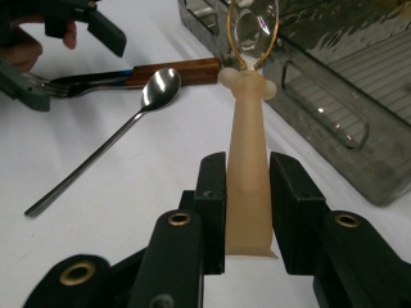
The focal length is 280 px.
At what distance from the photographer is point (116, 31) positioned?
0.261m

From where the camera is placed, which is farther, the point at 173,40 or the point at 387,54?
the point at 173,40

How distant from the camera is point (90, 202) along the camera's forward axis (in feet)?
0.738

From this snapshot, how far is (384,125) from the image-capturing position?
0.509 feet

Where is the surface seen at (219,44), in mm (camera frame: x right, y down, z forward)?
(15, -118, 298)

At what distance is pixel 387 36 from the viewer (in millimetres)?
315

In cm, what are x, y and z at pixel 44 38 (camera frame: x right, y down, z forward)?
(-22.0, -15.8, 39.2)

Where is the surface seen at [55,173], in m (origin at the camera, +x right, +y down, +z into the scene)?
(-0.129, 0.017, 0.247)

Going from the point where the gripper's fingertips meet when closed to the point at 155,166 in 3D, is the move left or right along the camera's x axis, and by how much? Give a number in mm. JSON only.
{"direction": "left", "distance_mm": 56}

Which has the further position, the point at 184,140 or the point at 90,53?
the point at 90,53

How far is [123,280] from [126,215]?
6.28 inches

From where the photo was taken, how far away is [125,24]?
395 millimetres

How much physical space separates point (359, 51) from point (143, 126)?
0.827 ft

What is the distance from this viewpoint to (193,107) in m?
0.279

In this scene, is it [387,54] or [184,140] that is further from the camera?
[387,54]

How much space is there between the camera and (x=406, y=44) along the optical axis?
1.004ft

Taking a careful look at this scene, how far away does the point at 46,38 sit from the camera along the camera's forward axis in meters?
0.391

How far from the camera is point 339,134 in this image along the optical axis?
19.4 cm

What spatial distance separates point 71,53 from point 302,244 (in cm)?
38.5

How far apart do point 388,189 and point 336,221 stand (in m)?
0.147

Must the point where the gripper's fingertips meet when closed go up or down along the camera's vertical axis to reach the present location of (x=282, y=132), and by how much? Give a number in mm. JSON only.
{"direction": "up", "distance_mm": 25}

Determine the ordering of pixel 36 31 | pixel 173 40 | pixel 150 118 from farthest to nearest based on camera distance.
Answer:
1. pixel 36 31
2. pixel 173 40
3. pixel 150 118

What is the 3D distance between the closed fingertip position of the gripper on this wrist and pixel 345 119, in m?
0.111

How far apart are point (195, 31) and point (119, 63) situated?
0.329ft

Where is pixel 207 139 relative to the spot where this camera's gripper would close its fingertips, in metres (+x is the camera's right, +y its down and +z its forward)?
(-0.012, -0.020, 0.140)

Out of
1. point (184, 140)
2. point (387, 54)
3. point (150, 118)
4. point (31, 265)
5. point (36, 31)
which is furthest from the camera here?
point (36, 31)

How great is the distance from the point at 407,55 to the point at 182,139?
10.34 inches
